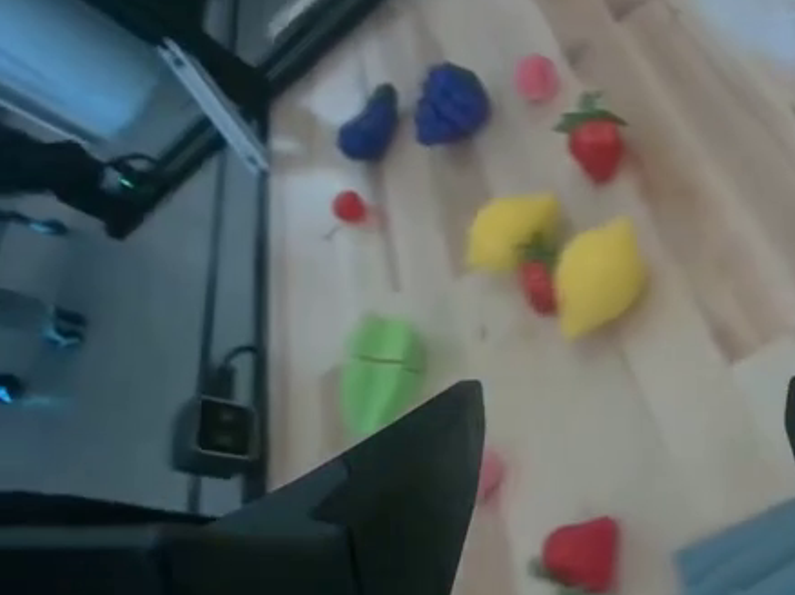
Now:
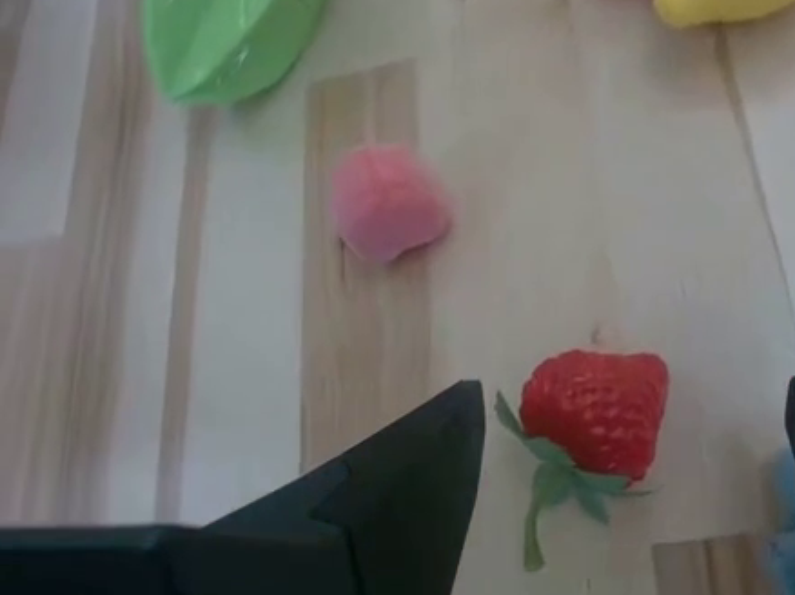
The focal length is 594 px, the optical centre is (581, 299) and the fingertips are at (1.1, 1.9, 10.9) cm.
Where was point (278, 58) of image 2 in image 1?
[406, 401]
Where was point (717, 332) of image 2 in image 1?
[640, 494]
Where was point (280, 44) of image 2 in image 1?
[406, 396]
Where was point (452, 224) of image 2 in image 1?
[507, 466]
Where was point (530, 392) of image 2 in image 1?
[546, 554]
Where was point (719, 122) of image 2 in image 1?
[619, 378]
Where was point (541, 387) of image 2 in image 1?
[545, 549]
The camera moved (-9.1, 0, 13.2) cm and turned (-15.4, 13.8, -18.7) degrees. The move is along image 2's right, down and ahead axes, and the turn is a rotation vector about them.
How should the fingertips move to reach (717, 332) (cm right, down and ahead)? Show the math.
Match in image 1: (640, 494)
Lens distortion: small
Corrected for the turn = (640, 494) rotated by (15.4, -13.8, 18.7) degrees = (460, 317)
Parallax in x = 460 − 717 = -257 px
Pixels from centre = 460 − 581 = -121 px
Depth = (focal length × move right − pixels from centre × move ahead) ÷ parallax = (594 × (-9.1) − (-121) × 13.2) ÷ (-257) = (-5405.4 − (-1597.2)) ÷ (-257) = -3808.2 ÷ (-257) = 14.8 cm
Right of the camera = (x − centre x) × depth ÷ focal length = (717 − 581) × 14.8 ÷ 594 = 3.4 cm
Down from the camera = (y − centre y) × depth ÷ focal length = (332 − 299) × 14.8 ÷ 594 = 0.8 cm
Offset = (right, down, depth) − fingertips = (3.4, 0.8, 14.8) − (1.1, 1.9, 10.9) = (2.3, -1.1, 3.9) cm
Would closing now pinch that exact spot? no
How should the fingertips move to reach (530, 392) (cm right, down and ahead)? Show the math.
Match in image 1: (546, 554)
Lens distortion: small
Corrected for the turn = (546, 554) rotated by (15.4, -13.8, 18.7) degrees = (352, 345)
Parallax in x = 352 − 530 = -178 px
Pixels from centre = 352 − 581 = -229 px
Depth = (focal length × move right − pixels from centre × move ahead) ÷ parallax = (594 × (-9.1) − (-229) × 13.2) ÷ (-178) = (-5405.4 − (-3022.8)) ÷ (-178) = -2382.6 ÷ (-178) = 13.4 cm
Right of the camera = (x − centre x) × depth ÷ focal length = (530 − 581) × 13.4 ÷ 594 = -1.2 cm
Down from the camera = (y − centre y) × depth ÷ focal length = (392 − 299) × 13.4 ÷ 594 = 2.1 cm
Offset = (right, down, depth) − fingertips = (-1.2, 2.1, 13.4) − (1.1, 1.9, 10.9) = (-2.3, 0.2, 2.5) cm
Would closing now pinch that exact spot? no
